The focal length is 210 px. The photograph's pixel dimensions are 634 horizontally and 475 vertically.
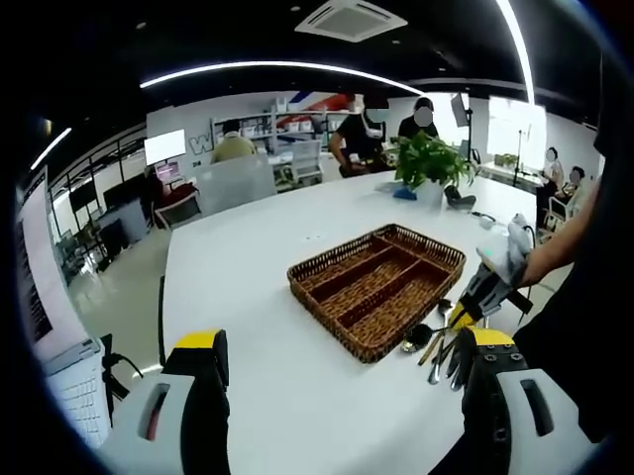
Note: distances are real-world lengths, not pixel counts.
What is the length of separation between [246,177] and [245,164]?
3.02 inches

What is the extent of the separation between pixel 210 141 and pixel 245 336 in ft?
15.70

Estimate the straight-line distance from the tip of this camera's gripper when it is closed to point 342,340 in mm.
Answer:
223

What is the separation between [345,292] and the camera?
0.43 m

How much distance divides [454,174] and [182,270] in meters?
1.07

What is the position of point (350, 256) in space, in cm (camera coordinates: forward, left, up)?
(53.8, -3.6, -3.4)

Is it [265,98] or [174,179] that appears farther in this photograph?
[265,98]

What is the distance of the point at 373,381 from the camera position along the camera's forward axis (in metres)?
0.26

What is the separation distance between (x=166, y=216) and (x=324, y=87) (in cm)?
465.1

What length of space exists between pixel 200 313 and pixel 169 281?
22.5 centimetres

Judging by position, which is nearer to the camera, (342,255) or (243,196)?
(342,255)

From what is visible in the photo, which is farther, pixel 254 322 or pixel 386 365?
pixel 254 322

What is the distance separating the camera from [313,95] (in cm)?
426.7

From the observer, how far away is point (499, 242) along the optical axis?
0.24m

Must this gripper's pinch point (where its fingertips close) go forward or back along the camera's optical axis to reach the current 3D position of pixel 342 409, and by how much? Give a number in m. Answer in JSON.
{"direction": "forward", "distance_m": 0.102}

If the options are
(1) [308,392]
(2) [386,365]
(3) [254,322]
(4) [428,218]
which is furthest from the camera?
(4) [428,218]

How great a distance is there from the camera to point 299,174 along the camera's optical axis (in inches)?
108.95

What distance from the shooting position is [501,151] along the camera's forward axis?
11.075 ft

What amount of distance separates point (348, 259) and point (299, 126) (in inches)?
186.96

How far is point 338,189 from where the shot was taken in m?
1.15

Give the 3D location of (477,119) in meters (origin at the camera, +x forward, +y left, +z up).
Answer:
(3.596, -3.492, 3.064)

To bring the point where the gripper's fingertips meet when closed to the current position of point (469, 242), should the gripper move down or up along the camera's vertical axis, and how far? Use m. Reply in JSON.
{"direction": "up", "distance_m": 0.052}

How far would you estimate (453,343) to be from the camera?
0.971 feet

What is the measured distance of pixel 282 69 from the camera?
126.04 inches

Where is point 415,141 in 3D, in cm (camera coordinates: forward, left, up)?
(80.1, -35.0, 45.3)

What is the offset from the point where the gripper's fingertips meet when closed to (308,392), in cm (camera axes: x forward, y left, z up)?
(12.4, 3.8, -16.8)

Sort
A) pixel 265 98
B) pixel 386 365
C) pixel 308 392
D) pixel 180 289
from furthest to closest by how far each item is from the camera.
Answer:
pixel 265 98
pixel 180 289
pixel 386 365
pixel 308 392
